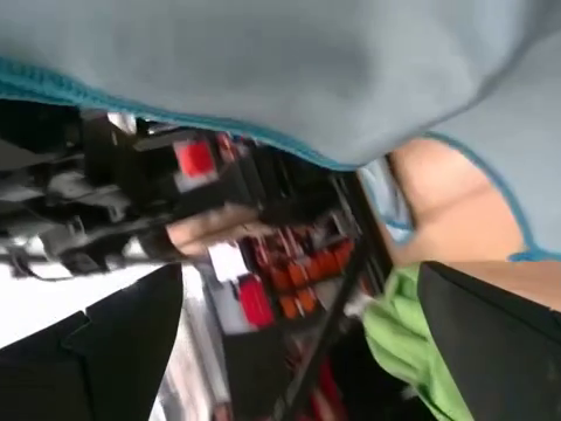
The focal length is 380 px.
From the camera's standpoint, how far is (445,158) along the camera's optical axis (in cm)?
26.7

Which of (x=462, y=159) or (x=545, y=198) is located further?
(x=462, y=159)

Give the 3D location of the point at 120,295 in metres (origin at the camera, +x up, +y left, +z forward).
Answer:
(-0.018, 0.035, 0.080)

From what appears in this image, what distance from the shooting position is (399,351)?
0.432 meters

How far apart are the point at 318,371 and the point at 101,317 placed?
47.1cm

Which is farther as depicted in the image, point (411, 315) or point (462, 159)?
point (411, 315)

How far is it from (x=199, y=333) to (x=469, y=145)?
385.6 centimetres

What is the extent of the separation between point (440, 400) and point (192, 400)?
4.130 m

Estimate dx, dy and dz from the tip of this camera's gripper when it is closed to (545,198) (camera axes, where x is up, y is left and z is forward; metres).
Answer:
(0.025, -0.121, 0.076)

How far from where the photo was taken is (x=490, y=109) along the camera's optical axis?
0.199m

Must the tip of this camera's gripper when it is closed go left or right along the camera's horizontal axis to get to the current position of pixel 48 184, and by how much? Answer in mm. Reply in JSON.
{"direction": "left", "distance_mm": 125}

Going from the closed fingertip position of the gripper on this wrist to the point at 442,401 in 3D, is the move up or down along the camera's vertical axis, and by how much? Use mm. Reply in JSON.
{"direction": "down", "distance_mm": 140}

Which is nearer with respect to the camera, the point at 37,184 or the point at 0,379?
the point at 0,379

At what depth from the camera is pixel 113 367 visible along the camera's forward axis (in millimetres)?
66

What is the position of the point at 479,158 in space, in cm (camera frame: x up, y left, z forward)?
(3.0, -11.6, 22.5)

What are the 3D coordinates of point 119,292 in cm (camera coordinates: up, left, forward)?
(-1.8, 3.6, 8.2)

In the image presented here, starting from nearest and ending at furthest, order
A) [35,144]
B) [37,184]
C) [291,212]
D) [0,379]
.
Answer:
[0,379] → [35,144] → [37,184] → [291,212]

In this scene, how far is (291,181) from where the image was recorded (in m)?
0.538

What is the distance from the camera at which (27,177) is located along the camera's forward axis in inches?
6.97

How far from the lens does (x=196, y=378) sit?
400.1 centimetres

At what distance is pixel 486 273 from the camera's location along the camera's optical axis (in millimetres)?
268

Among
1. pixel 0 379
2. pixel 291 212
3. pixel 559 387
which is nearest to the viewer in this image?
pixel 0 379

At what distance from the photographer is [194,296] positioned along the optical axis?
370.4cm

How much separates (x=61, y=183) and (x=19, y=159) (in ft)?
0.139

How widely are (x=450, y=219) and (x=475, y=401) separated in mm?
230

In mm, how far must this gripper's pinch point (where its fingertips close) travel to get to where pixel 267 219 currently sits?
432

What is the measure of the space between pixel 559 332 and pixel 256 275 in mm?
2582
